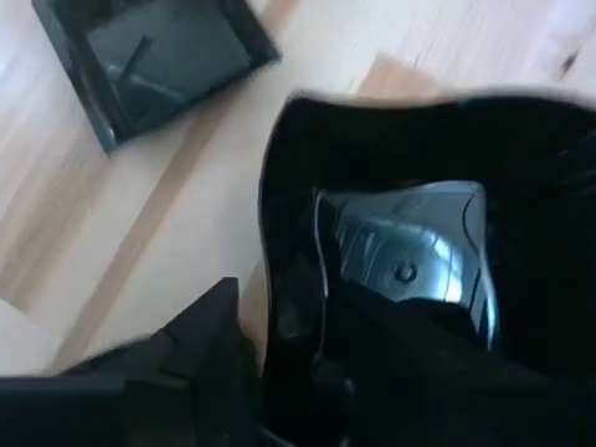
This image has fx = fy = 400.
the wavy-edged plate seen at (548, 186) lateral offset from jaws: right: 0.066 m
